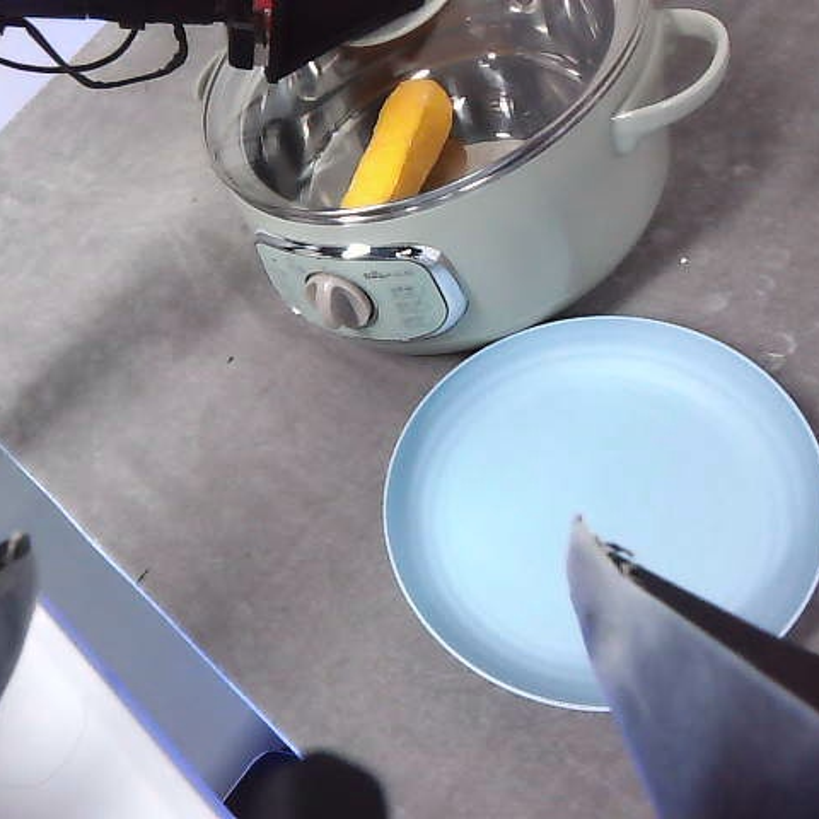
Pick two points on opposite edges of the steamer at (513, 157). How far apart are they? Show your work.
Physical size ~ 22.0 cm
Endpoints: (249, 226), (695, 110)
Size in pixels = sqrt((695 - 249)**2 + (226 - 110)**2) = 461 px
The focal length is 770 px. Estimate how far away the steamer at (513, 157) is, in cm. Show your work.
Distance = focal length * physical size / size in pixels = 770 * 22.0 / 461 = 36.7 cm
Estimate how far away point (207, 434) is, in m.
0.513
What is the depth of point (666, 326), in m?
0.398
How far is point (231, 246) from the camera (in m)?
0.601
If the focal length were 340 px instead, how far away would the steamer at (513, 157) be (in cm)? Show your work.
Distance = focal length * physical size / size in pixels = 340 * 22.0 / 461 = 16.2 cm
